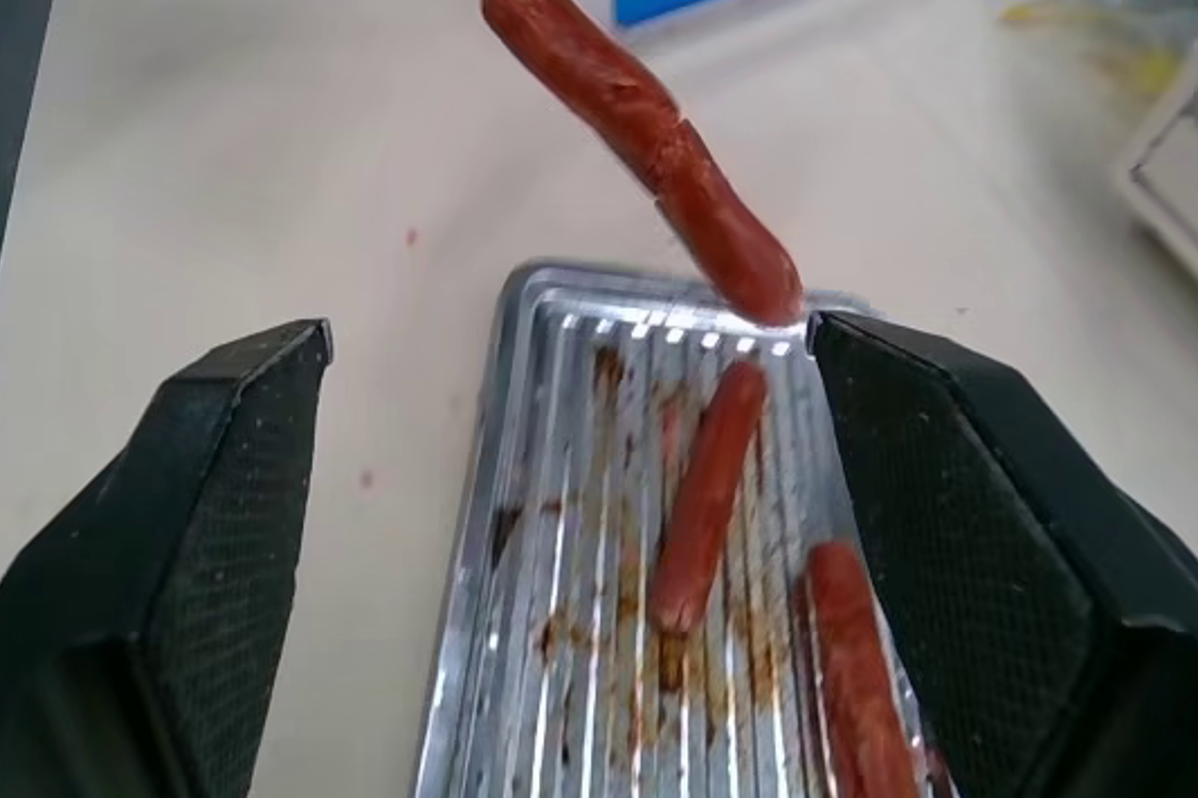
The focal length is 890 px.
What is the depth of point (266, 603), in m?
0.076
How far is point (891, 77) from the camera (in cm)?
42.7
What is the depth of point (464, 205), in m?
0.347
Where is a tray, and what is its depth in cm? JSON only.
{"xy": [563, 709], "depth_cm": 23.0}
